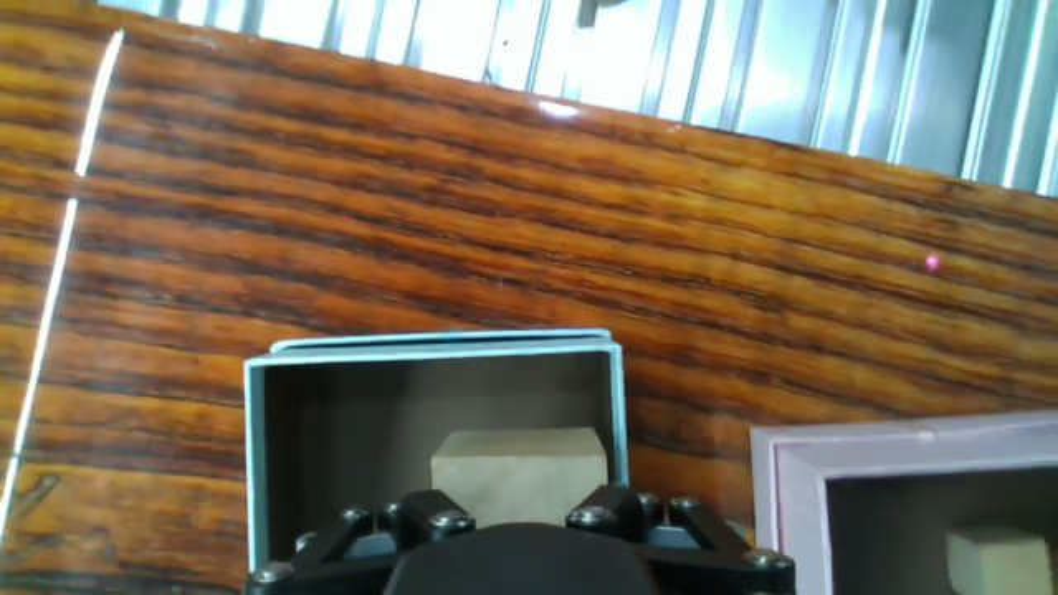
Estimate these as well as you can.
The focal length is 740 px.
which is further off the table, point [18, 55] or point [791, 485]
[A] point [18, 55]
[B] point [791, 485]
B
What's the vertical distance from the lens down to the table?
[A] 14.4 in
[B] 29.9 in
A
